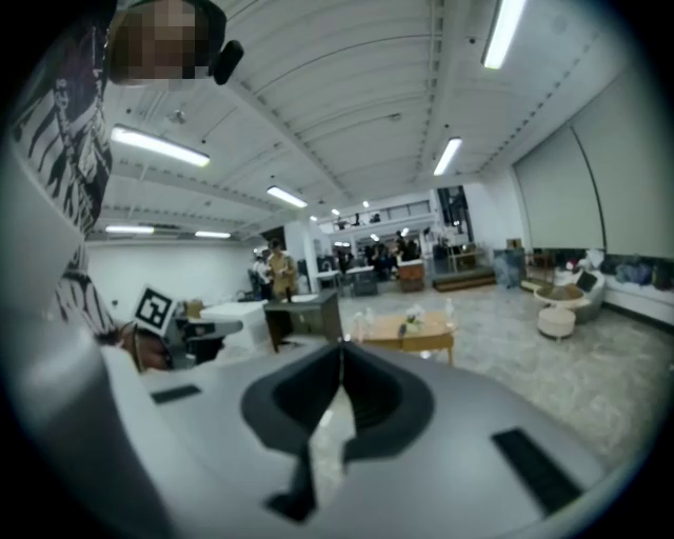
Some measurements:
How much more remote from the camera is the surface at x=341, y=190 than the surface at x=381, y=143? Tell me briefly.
Depth difference is 4.5 feet.
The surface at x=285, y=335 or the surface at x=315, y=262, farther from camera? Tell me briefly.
It would be the surface at x=315, y=262.
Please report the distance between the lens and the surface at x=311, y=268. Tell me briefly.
Around 16.0 feet.
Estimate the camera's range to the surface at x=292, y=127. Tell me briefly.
Around 5.2 feet.
